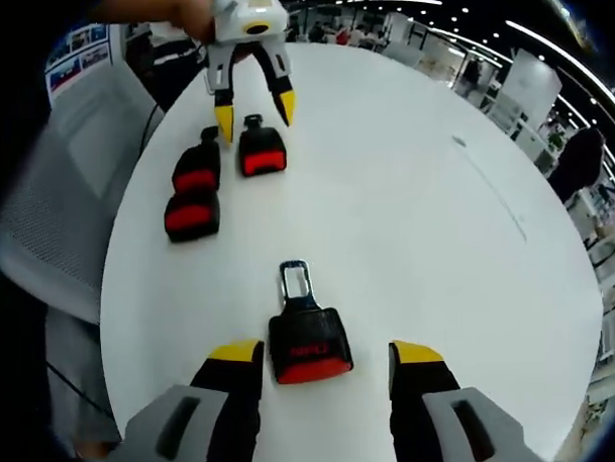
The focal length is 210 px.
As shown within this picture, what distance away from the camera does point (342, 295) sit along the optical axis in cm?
16.8

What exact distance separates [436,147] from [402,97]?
0.266 metres

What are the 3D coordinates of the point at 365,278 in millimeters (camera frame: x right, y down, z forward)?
(50, 41, 178)

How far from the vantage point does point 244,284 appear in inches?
6.62

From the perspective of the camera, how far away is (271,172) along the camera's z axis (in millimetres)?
235

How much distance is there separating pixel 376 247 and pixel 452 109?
69.8 centimetres

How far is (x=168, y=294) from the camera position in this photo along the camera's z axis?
155 mm

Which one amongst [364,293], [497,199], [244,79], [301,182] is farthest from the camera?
[244,79]

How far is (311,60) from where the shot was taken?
25.80 inches

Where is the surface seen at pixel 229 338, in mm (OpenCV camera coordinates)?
(-61, 82, 142)

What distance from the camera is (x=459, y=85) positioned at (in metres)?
2.756

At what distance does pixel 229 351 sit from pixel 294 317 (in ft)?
0.192

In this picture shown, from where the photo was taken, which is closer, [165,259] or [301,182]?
[165,259]

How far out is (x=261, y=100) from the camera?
37.0cm

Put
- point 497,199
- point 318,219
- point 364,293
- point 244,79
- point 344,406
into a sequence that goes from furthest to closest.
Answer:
point 244,79 → point 497,199 → point 318,219 → point 364,293 → point 344,406

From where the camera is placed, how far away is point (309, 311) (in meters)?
0.138

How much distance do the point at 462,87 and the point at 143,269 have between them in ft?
16.842

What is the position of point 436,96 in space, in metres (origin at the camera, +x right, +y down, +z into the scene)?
(0.480, -0.519, 0.583)

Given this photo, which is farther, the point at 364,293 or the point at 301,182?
the point at 301,182

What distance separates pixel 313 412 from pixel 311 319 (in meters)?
0.075

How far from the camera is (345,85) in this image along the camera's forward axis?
46.5 cm

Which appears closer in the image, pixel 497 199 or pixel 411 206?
pixel 411 206

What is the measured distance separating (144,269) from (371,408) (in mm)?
236
